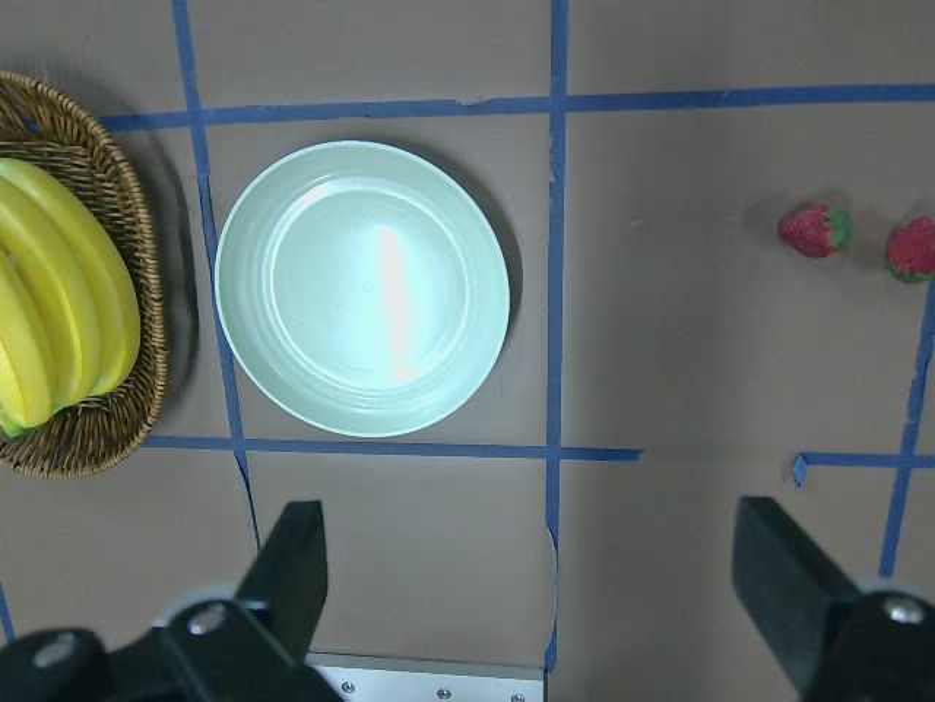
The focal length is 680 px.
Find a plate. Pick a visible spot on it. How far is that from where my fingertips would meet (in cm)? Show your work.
Where the fingertips would meet: at (528, 514), depth ≈ 15.9 cm
Plate: at (361, 288), depth ≈ 46.7 cm
Ahead = object depth − fingertip depth = 46.7 − 15.9 = 30.8 cm
Right of the fingertips ≈ -9.2 cm
Down from the fingertips ≈ -7.9 cm
Total distance = √(ahead² + right² + down²) = √(30.8² + (-9.2)² + (-7.9)²) = 33.1 cm
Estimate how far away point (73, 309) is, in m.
0.42
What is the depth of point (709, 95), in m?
0.41
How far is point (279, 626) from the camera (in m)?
0.11
